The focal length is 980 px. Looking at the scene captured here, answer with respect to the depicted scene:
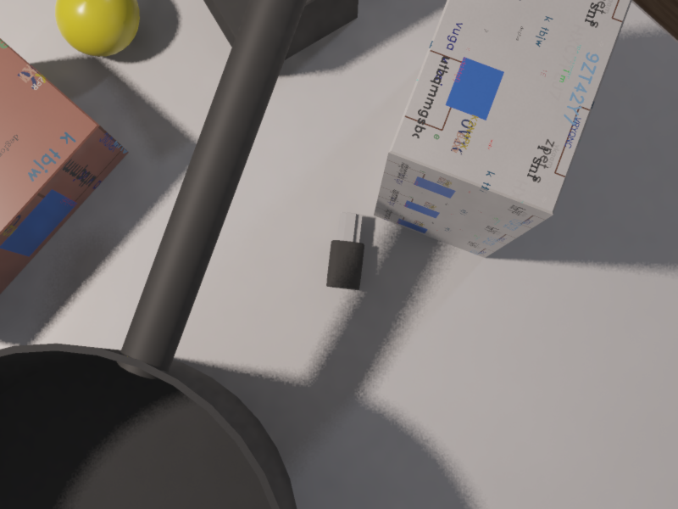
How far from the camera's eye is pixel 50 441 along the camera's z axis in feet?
1.654

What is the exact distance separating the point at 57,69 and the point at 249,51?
7.28 inches

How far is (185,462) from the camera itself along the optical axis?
1.650 ft

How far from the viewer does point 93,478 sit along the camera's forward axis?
0.502 m

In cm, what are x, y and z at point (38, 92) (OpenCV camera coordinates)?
(-14.2, -7.6, 46.0)

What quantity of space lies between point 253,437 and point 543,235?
191 millimetres

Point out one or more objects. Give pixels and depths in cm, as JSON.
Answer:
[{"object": "plug", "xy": [346, 254], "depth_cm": 50.4}]

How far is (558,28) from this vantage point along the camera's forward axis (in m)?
0.354

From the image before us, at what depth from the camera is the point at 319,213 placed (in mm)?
519

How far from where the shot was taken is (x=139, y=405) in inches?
19.91

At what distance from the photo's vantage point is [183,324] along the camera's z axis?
40.3 cm

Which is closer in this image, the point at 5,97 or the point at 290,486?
the point at 5,97

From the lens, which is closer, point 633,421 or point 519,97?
point 519,97

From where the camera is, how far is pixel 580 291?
515mm

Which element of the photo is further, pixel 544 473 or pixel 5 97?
pixel 544 473

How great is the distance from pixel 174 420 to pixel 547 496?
0.645 feet

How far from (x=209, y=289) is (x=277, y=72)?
15.9 centimetres

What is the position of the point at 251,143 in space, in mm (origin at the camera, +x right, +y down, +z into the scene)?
(-36, -45, 396)
